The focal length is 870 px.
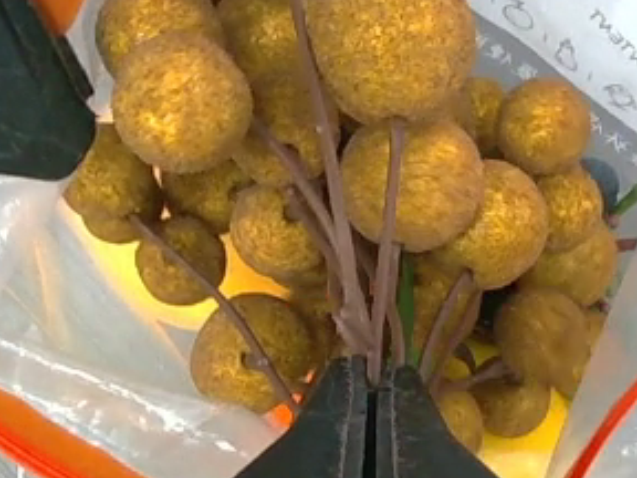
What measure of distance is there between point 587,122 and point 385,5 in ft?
0.239

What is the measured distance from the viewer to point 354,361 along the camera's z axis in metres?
0.141

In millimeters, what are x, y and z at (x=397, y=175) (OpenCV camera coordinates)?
(13, -10, 142)

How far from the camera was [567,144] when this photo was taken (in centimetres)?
18.2

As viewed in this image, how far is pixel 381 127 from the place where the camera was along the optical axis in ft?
0.477

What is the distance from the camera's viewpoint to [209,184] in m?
0.175

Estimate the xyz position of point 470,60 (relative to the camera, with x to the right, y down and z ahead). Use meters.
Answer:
(0.025, -0.029, 0.141)

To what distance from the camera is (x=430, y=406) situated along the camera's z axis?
0.119m

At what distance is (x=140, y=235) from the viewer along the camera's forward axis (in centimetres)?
17.8

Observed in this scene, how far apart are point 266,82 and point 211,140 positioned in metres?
0.025

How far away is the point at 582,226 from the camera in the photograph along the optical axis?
191 millimetres

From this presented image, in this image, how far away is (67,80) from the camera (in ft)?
0.465

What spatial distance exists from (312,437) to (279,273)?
0.064 metres

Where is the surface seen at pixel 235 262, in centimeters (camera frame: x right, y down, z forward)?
(-1.7, 0.5, 18.3)

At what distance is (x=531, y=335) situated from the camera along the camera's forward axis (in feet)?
0.624

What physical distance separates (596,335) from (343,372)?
9.0 cm
